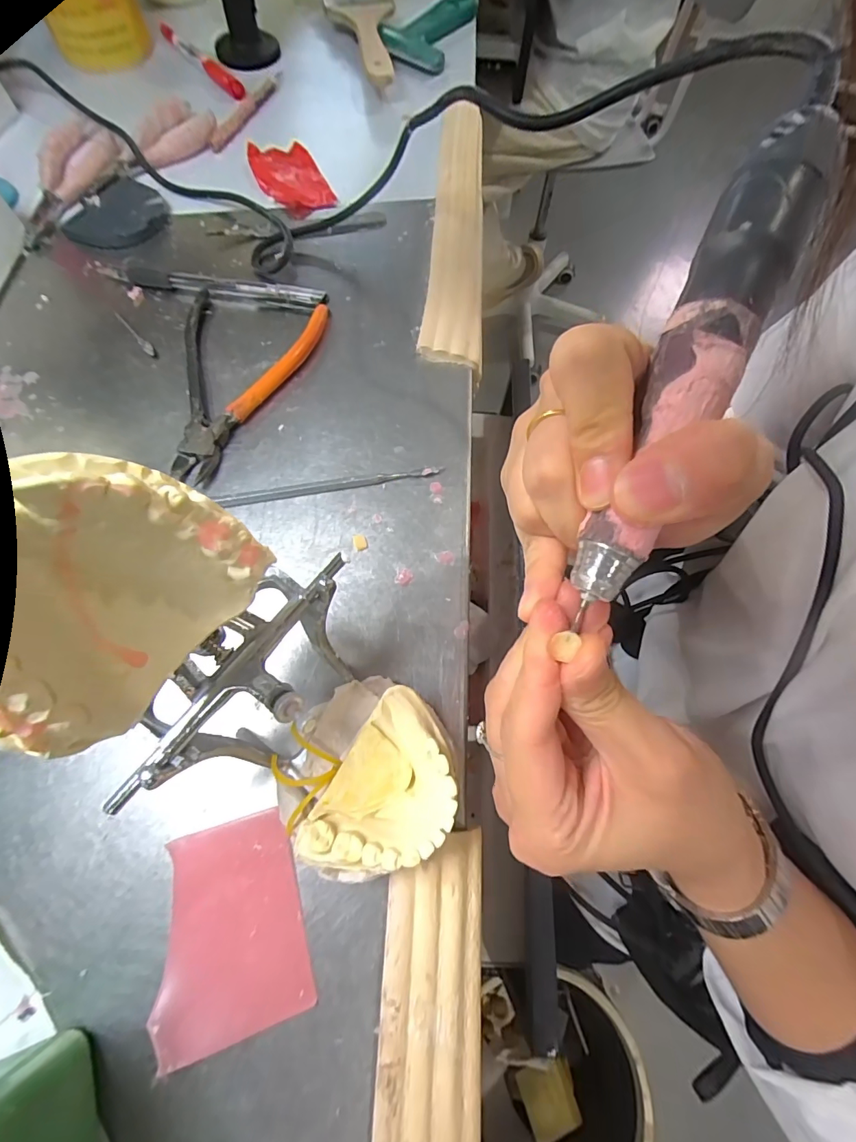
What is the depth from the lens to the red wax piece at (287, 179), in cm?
35.9
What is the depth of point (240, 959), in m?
0.178
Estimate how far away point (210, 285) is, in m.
0.303
